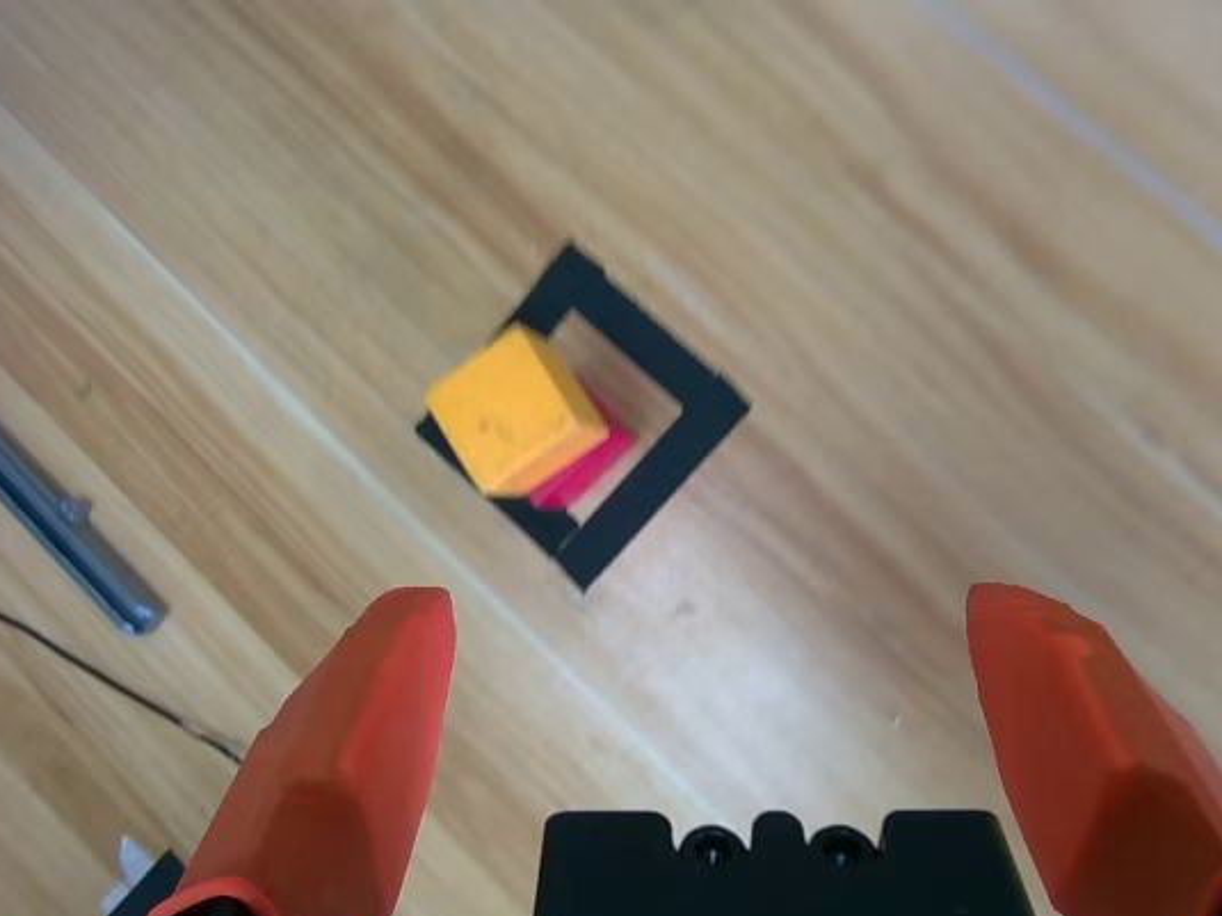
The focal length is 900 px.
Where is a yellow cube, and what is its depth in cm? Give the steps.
Pixel: (517, 416)
Edge pixels: (475, 356), (553, 471)
Apparent span = sqrt((553 - 475)^2 + (471 - 356)^2) = 139 px
Actual span ≈ 4.5 cm
Depth = focal length * actual span / apparent span = 900 * 4.5 / 139 = 29.1 cm
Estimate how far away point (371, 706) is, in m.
0.110
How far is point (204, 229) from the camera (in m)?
0.397
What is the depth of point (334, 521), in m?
0.391
